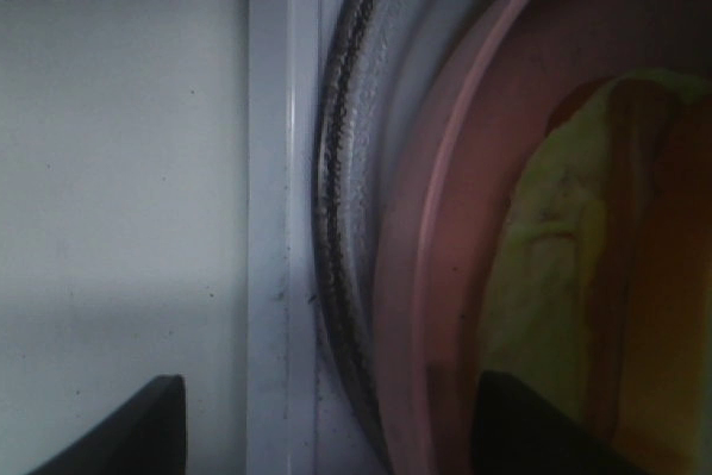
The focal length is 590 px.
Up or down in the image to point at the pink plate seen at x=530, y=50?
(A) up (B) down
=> (A) up
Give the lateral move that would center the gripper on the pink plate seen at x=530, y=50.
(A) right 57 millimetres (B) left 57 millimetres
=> (A) right 57 millimetres
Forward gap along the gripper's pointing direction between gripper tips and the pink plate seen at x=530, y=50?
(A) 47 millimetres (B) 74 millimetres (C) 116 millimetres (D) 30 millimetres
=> (B) 74 millimetres
